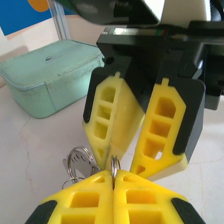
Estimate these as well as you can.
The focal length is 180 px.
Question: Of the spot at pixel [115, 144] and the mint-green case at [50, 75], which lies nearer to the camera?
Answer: the spot at pixel [115, 144]

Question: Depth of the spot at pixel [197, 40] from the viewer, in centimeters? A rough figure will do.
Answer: 10cm

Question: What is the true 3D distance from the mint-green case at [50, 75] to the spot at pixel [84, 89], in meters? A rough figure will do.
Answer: 0.09m

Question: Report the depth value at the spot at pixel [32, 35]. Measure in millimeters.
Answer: 722mm

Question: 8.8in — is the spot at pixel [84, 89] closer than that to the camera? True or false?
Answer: false

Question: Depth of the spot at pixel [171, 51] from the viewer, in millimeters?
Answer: 102mm

